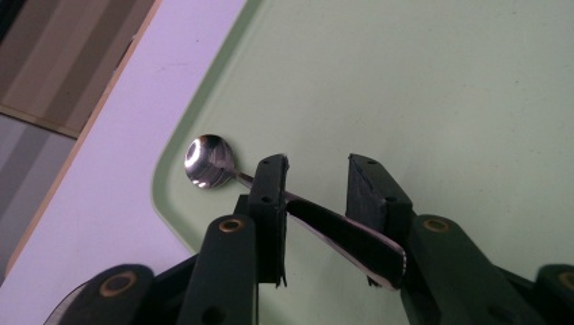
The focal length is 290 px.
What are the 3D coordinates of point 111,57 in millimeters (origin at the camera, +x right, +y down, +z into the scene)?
(-758, -453, 1257)

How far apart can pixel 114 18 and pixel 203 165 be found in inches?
53.94

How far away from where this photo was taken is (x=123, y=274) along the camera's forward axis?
0.060 meters

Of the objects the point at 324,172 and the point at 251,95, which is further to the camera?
the point at 251,95

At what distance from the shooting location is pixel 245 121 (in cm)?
19.9

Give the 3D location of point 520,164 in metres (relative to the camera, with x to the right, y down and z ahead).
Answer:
(0.085, 0.001, 0.106)

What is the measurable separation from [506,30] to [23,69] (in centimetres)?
143.7

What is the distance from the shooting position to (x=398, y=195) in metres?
0.077

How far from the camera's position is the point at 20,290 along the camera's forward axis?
0.321 m

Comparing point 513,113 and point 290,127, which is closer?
point 513,113

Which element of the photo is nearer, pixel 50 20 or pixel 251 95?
pixel 251 95

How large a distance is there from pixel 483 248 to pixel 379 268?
0.190 feet

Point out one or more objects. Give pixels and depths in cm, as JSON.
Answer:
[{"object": "handle", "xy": [339, 234], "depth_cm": 8.0}]

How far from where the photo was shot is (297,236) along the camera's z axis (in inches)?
5.81

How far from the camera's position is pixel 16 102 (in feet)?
3.496

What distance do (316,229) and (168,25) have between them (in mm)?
331

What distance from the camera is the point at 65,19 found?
1.108 metres

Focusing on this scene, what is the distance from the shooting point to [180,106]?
0.255 metres
